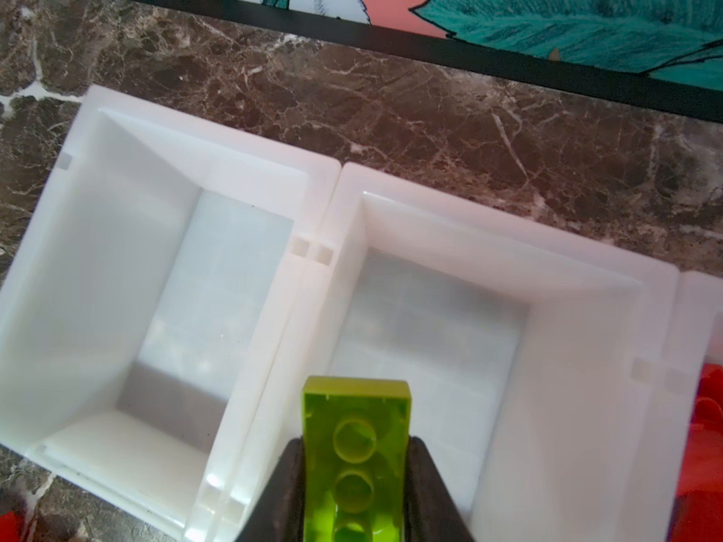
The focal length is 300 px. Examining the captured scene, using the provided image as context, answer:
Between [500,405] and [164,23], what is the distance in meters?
0.337

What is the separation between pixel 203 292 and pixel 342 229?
12.7 centimetres

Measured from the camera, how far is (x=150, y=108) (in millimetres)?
133

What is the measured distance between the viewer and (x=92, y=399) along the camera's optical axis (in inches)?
6.76

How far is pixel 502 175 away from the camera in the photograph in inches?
7.61

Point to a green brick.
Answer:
(355, 422)

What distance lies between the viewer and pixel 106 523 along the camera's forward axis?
0.586 feet

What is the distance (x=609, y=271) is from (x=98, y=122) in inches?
8.49

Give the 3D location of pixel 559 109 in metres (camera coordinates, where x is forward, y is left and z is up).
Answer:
(0.197, -0.123, 0.093)

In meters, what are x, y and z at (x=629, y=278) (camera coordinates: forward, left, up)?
(0.107, -0.090, -0.002)

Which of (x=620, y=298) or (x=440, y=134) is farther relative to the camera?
(x=440, y=134)

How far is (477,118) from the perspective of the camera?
19.9 cm

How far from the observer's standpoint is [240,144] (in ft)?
0.409

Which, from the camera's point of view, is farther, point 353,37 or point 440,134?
point 353,37

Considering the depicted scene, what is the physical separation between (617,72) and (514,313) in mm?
177

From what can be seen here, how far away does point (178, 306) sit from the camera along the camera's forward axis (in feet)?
0.637

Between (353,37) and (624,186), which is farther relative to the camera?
(353,37)

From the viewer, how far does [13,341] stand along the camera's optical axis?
12.9 centimetres
